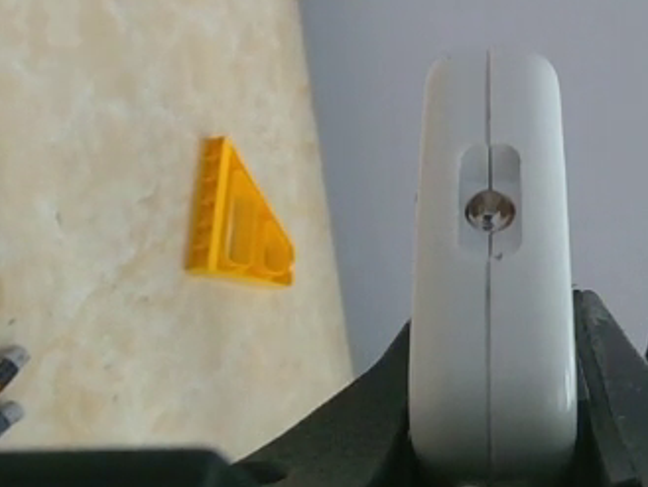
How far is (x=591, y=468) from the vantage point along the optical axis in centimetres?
8.9

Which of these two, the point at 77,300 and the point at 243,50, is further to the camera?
the point at 243,50

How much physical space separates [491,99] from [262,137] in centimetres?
59.7

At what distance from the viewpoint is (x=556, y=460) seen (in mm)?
90

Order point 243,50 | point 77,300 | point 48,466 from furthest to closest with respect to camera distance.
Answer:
point 243,50 → point 77,300 → point 48,466

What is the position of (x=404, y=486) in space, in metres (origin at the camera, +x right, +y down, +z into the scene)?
(0.009, 0.025, 0.089)

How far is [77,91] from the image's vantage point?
0.481m

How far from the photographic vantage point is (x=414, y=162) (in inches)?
33.03

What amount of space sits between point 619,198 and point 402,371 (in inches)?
28.43

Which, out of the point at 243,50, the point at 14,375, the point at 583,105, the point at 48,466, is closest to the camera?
the point at 48,466

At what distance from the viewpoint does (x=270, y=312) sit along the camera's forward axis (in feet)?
2.221

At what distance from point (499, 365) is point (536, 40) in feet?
2.439

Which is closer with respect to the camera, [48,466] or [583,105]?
[48,466]

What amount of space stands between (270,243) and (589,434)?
0.575 metres

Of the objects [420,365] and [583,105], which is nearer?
[420,365]

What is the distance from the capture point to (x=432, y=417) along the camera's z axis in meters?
0.091

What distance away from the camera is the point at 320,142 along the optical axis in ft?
2.844

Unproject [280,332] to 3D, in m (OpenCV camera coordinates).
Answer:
(-0.029, 0.068, 0.688)

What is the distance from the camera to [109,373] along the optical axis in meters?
0.487

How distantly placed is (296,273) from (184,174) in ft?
0.590

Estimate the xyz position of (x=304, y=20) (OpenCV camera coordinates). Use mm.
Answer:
(-16, -219, 852)

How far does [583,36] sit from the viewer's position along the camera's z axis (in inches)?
30.09

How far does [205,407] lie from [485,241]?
0.496 m
